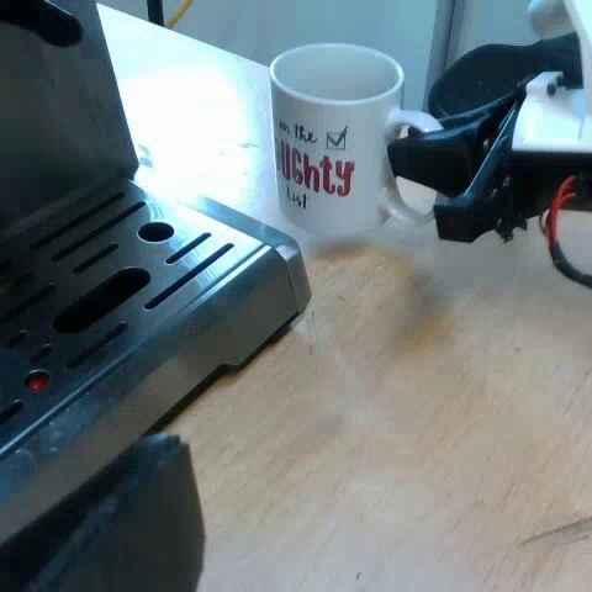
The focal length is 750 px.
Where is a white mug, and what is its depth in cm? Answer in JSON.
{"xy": [338, 114], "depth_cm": 42.3}
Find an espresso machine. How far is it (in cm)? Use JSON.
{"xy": [138, 295], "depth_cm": 37.6}
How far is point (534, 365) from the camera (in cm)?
45.5
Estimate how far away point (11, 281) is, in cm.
37.3
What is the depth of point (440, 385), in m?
0.433
